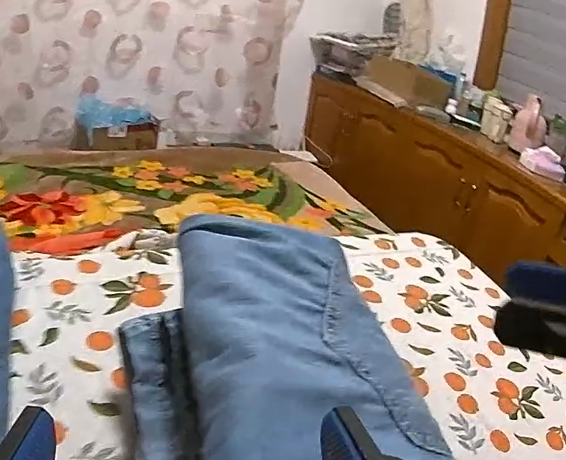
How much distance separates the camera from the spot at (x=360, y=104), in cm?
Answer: About 189.8 cm.
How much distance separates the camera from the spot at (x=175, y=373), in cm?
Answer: About 24.1 cm.
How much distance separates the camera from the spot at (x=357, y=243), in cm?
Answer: About 47.5 cm.
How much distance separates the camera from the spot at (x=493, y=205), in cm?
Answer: About 135.2 cm.
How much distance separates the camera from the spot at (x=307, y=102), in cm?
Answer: About 222.6 cm.
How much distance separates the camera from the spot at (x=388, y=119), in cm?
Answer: About 175.5 cm.
